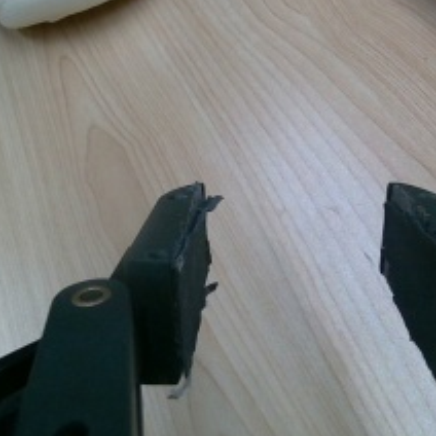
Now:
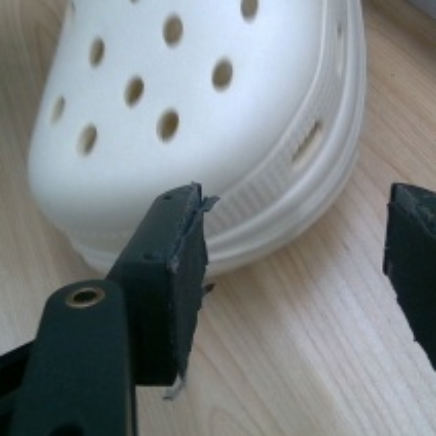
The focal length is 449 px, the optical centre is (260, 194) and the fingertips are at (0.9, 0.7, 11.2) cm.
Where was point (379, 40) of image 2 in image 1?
[410, 18]
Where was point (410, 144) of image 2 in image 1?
out of view
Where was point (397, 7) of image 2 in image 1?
out of view
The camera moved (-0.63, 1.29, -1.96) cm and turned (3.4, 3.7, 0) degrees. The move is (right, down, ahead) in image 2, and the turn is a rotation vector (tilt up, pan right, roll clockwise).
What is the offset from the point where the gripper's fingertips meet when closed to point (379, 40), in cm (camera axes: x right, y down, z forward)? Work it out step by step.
Same point in image 1: (410, 18)
Lens distortion: small
With the camera's turn undone = (410, 18) rotated by (-3.4, -3.7, 0) degrees = (376, 51)
Disparity in y = 51 - 40 = 11 px
Pixels from centre = 51 - 194 = -143 px
Depth = (focal length * move down - pixels from centre * move ahead) / disparity = (449 * 1.29 - (-143) * (-1.96)) / 11 = (579.21 - 280.28) / 11 = 298.93 / 11 = 27.2 cm
Right of the camera = (x - centre x) * depth / focal length = (379 - 260) * 27.2 / 449 = 7.2 cm
Down from the camera = (y - centre y) * depth / focal length = (40 - 194) * 27.2 / 449 = -9.3 cm
From the fingertips = (right, down, depth) - fingertips = (7.2, -9.3, 27.2) - (0.9, 0.7, 11.2) = (6.3, -10.0, 16.0) cm
Between the fingers? no
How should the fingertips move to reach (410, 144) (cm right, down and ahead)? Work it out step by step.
Same point in image 1: out of view, so can't triangulate
Depth by eye ~ 22.7 cm
Right of the camera = (x - centre x) * depth / focal length = (410 - 260) * 22.7 / 449 = 7.6 cm
Down from the camera = (y - centre y) * depth / focal length = (144 - 194) * 22.7 / 449 = -2.5 cm
From the fingertips = (right, down, depth) - fingertips = (7.6, -2.5, 22.7) - (0.9, 0.7, 11.2) = (6.7, -3.2, 11.5) cm
Between the fingers? no
